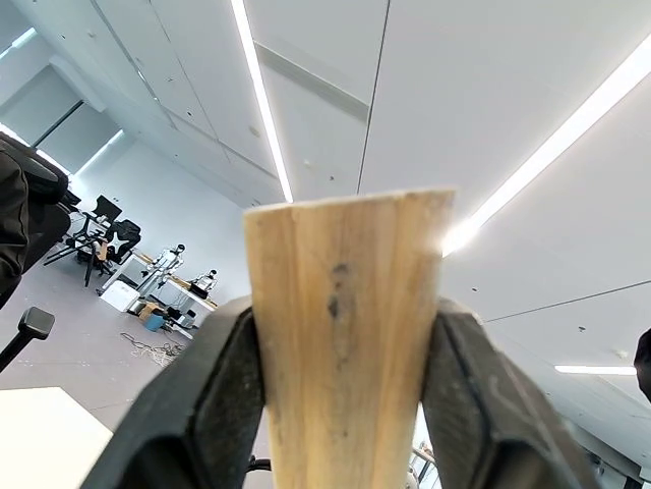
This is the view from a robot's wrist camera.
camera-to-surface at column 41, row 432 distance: 46.2 centimetres
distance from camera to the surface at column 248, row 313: 7.9 centimetres
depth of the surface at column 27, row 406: 49.1 centimetres
